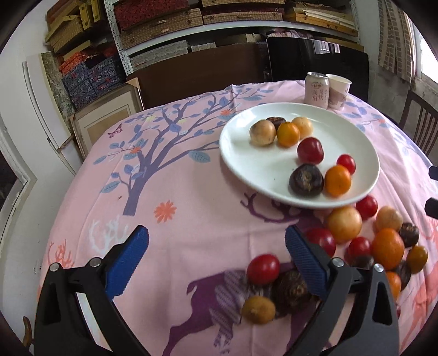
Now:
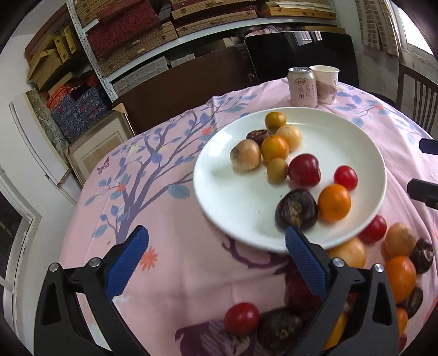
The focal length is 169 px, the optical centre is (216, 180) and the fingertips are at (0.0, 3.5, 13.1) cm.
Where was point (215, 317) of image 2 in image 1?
[231, 267]
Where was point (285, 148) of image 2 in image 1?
[297, 134]
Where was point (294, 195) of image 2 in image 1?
[306, 167]
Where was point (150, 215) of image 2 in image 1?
[169, 174]
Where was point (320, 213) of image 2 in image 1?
[325, 185]
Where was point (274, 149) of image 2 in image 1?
[288, 133]
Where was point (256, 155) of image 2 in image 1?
[271, 133]
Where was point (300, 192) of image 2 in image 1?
[310, 165]
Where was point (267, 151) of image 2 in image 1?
[281, 134]
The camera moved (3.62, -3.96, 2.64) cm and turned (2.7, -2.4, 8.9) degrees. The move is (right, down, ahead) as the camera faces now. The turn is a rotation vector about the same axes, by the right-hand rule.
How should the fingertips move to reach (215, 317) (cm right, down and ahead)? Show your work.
Same point in image 1: (231, 267)
Lens distortion: too large to triangulate
Depth by eye ≈ 12.1 cm
Right of the camera ≈ -0.1 cm
Down from the camera ≈ 13.0 cm
Offset = (right, down, depth) - fingertips = (-0.1, 13.0, 12.1) - (0.0, 3.5, 13.1) = (-0.1, 9.5, -1.0) cm
Is that point where the fingertips would close? no
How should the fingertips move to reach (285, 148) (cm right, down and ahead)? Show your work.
Same point in image 1: (297, 134)
Lens distortion: too large to triangulate
Depth by eye ≈ 20.3 cm
Right of the camera ≈ 8.9 cm
Down from the camera ≈ -4.1 cm
Offset = (right, down, depth) - fingertips = (8.9, -4.1, 20.3) - (0.0, 3.5, 13.1) = (8.9, -7.6, 7.2) cm
Is that point where the fingertips would close? no
